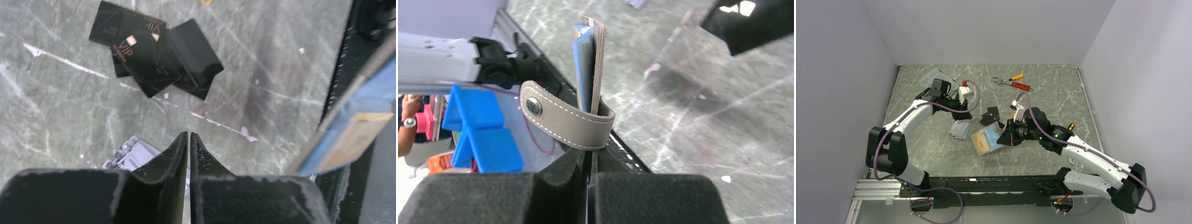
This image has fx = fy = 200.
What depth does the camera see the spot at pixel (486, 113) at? Approx. 23.1 in.
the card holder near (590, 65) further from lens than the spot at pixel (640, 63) No.
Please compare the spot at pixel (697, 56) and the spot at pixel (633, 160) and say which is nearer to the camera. The spot at pixel (697, 56).
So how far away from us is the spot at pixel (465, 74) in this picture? Approx. 14.2 in.
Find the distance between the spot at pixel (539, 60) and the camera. Approx. 19.1 in.
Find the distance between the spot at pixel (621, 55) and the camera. Approx. 13.5 in.
